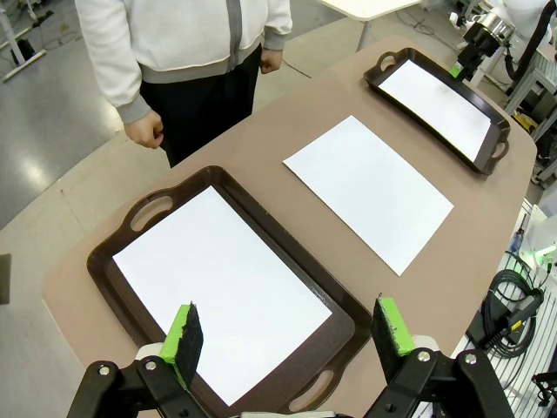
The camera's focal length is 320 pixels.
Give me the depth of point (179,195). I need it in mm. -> 522 mm
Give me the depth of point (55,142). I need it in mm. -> 1611 mm
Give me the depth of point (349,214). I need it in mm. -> 551 mm
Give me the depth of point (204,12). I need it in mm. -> 509 mm
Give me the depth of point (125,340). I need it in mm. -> 424 mm
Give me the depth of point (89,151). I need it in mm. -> 1594 mm
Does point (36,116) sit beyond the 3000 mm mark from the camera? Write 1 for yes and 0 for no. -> 0
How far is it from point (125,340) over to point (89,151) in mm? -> 1559 mm
